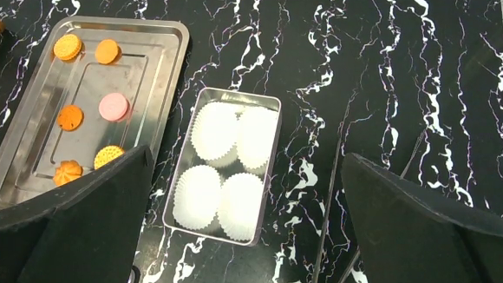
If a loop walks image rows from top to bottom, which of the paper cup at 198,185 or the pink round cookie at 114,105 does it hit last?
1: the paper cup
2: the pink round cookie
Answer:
1
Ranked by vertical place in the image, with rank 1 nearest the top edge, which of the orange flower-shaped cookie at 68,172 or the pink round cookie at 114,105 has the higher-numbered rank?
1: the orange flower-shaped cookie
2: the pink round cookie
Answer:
1
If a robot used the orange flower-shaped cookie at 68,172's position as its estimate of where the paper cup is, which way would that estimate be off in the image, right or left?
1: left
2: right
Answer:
1
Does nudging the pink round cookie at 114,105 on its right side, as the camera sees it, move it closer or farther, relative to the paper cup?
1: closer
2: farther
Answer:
2
